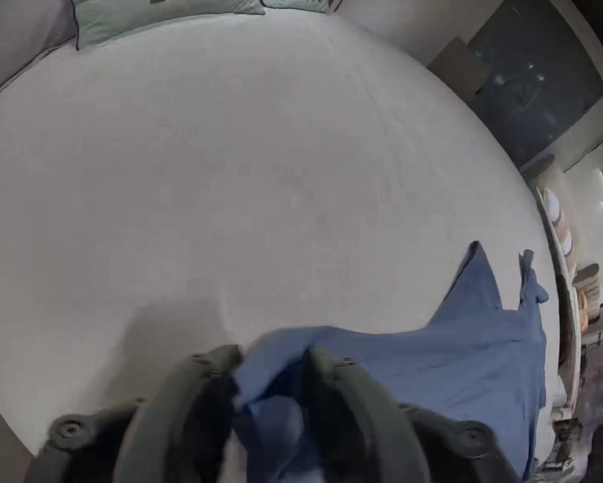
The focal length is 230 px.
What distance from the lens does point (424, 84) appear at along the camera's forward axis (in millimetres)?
534

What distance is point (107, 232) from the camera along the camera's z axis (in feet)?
0.324

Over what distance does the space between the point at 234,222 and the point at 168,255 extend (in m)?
0.043

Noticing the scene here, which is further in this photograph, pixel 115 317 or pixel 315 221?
pixel 315 221

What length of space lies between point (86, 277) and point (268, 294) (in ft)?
0.350

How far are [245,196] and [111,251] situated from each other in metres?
0.089

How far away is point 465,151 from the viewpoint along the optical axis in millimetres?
381

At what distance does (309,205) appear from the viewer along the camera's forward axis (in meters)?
0.157

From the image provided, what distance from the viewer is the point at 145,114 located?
13.7 centimetres

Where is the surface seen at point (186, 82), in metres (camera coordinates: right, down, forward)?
(-0.106, -0.157, 0.168)

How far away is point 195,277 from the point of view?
11.2 centimetres

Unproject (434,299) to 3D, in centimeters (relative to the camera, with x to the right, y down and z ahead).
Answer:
(11.6, 4.8, 17.3)

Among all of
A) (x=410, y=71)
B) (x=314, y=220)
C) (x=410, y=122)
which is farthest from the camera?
(x=410, y=71)

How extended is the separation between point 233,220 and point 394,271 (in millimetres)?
120

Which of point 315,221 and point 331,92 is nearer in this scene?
point 315,221

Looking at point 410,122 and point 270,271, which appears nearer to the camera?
point 270,271

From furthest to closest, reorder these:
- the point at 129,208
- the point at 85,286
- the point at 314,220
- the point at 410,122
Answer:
the point at 410,122, the point at 314,220, the point at 129,208, the point at 85,286

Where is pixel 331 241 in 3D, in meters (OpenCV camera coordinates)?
(0.020, 0.000, 0.152)

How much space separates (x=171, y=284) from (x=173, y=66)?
0.775ft

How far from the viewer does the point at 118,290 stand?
92 mm

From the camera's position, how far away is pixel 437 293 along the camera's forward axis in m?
0.177

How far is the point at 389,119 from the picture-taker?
271mm

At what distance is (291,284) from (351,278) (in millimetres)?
42
